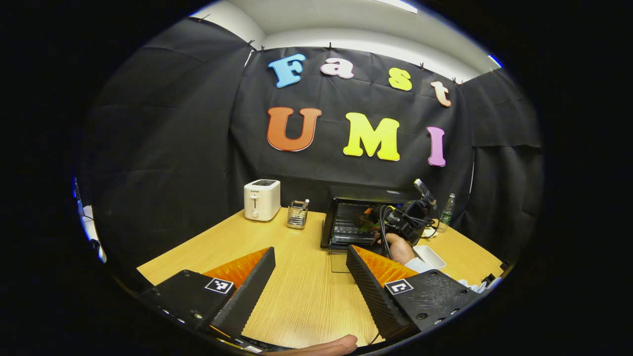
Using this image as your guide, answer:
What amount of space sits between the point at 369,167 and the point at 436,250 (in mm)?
607

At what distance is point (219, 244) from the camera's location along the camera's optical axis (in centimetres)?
38.0

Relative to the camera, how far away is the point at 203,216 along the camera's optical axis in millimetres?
720

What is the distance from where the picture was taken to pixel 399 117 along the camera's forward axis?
0.820m

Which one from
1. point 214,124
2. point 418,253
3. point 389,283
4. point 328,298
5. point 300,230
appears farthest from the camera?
point 214,124

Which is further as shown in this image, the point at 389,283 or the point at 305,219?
the point at 305,219

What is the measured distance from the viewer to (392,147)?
2.742 feet

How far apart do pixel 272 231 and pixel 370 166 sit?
0.636 metres

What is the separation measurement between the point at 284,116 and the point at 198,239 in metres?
0.818

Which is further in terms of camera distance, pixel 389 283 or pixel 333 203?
pixel 333 203

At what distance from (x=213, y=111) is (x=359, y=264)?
3.207 ft

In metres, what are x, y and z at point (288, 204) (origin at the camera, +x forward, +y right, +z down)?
(0.872, -0.145, 0.147)

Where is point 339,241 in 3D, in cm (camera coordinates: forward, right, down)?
(45.7, 8.0, 20.9)

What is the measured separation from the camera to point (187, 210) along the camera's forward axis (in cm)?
62.3

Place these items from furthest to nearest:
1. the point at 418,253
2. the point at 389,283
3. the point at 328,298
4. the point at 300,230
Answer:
the point at 300,230
the point at 418,253
the point at 328,298
the point at 389,283

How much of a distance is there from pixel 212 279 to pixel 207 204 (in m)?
0.875

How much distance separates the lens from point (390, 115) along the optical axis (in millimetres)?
824

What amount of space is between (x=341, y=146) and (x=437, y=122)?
0.740m

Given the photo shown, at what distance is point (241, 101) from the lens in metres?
0.793

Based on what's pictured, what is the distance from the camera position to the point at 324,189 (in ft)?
2.817

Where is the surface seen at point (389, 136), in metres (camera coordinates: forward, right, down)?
(0.833, 0.452, -0.310)

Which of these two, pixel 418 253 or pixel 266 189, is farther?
pixel 266 189

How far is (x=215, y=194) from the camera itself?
2.588 feet
